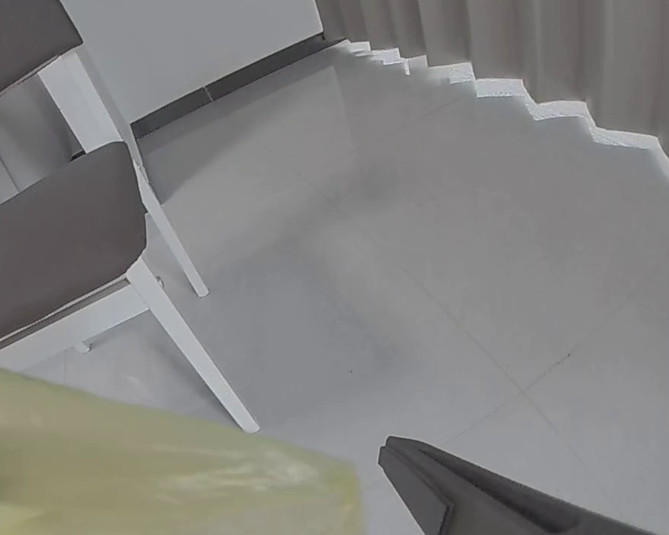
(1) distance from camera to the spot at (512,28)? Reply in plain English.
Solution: Roughly 110.1 cm from the viewpoint.
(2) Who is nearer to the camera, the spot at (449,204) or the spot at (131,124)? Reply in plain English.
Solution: Pretty sure it's the spot at (449,204).
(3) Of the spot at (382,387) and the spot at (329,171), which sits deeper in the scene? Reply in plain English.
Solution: Looks like the spot at (329,171).
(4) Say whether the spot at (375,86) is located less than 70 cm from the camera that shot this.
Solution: No
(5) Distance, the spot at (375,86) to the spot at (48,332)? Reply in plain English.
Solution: About 145.9 cm.
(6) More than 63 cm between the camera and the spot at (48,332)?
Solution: No
